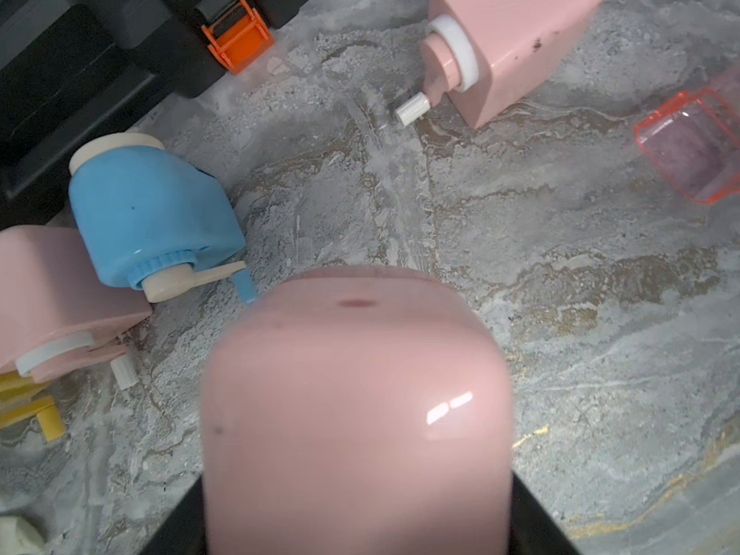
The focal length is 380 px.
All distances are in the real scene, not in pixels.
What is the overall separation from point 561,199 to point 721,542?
0.655 ft

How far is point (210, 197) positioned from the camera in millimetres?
226

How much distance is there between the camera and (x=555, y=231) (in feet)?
0.766

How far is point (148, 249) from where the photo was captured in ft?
0.590

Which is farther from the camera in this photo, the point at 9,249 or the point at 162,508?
the point at 162,508

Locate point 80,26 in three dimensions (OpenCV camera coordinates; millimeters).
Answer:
(-168, -136, 205)

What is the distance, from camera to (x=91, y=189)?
0.181 m

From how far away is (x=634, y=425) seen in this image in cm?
23.1

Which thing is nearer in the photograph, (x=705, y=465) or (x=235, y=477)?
(x=235, y=477)

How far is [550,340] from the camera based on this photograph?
235 mm

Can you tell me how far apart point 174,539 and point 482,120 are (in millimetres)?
225

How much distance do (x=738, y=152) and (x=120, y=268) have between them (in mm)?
344

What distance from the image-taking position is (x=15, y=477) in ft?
0.924

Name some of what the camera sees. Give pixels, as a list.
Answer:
- pink pencil sharpener [357,411]

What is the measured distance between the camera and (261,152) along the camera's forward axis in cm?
25.5

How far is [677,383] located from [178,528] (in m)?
0.263

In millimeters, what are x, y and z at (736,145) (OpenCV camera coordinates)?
(212, -72, 221)

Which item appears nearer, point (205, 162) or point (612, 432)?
point (612, 432)
